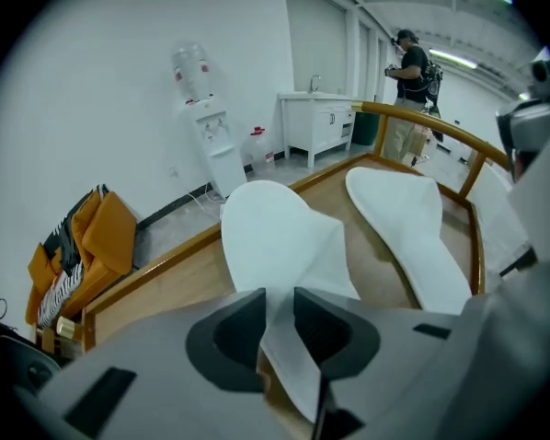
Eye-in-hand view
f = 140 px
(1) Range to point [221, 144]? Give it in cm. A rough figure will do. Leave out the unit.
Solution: 99
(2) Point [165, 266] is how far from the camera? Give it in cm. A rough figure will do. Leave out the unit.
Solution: 13
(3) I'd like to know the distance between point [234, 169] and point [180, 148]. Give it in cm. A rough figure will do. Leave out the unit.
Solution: 52
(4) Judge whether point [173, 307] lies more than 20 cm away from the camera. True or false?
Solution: false
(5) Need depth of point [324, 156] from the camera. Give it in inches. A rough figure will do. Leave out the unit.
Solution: 69
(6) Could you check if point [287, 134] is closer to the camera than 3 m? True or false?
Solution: true
